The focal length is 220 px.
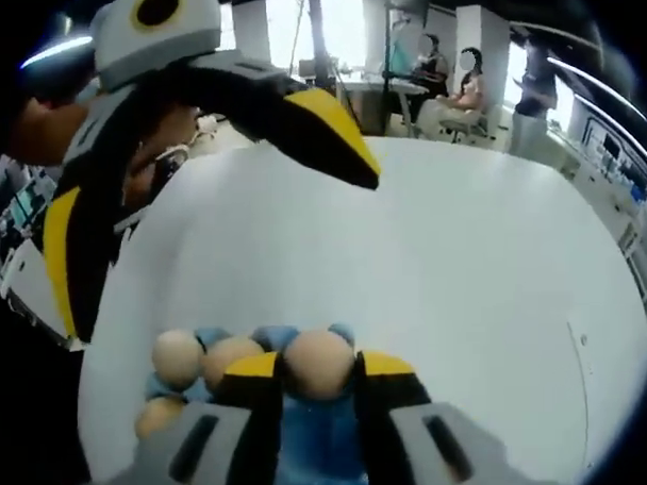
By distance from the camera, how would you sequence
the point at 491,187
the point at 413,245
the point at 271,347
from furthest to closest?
the point at 491,187
the point at 413,245
the point at 271,347

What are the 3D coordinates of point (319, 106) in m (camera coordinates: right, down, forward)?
(-0.001, -0.050, 0.071)

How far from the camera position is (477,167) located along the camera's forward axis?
35.6 cm

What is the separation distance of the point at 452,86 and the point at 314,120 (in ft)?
8.67

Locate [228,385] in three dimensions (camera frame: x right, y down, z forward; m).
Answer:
(-0.035, 0.053, 0.065)

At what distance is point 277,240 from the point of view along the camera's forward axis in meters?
0.23

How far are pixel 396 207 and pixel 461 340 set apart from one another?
16.9cm

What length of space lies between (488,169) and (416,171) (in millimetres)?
201

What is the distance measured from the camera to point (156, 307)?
17.1 centimetres

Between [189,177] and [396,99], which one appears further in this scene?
[396,99]

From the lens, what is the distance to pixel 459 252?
0.21 metres

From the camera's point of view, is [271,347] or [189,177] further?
[189,177]

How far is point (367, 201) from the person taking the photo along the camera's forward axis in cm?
27.0

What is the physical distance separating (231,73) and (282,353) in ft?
0.49

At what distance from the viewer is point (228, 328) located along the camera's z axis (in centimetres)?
16.1

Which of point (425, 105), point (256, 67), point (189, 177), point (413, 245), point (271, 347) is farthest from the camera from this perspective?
point (425, 105)

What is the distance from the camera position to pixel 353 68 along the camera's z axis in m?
2.42

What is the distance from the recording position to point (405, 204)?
26.4 centimetres

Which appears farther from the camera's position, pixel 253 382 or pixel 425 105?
pixel 425 105

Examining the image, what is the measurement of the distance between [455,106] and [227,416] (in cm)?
220.4

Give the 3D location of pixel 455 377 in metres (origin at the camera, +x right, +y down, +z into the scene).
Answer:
(0.099, 0.099, 0.122)

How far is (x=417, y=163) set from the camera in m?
0.35

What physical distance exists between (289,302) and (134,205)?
2.119 ft
